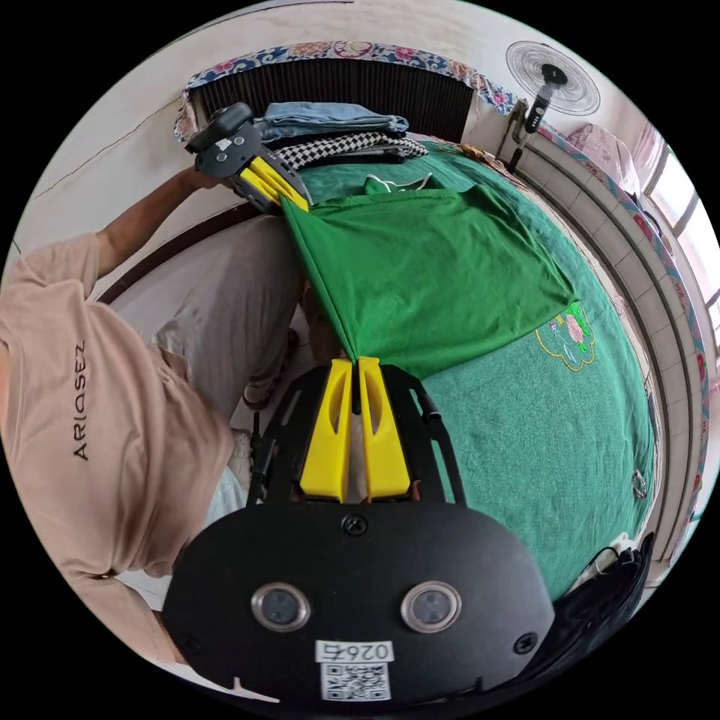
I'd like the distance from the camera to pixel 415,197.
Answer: Around 0.350 meters
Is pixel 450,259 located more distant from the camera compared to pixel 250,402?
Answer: No
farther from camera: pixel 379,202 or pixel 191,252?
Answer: Pixel 191,252
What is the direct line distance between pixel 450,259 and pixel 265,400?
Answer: Around 0.612 meters
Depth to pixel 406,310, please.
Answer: Around 0.270 meters
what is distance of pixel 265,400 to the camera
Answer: Around 0.610 meters
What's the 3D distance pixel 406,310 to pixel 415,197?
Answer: Around 0.288 meters
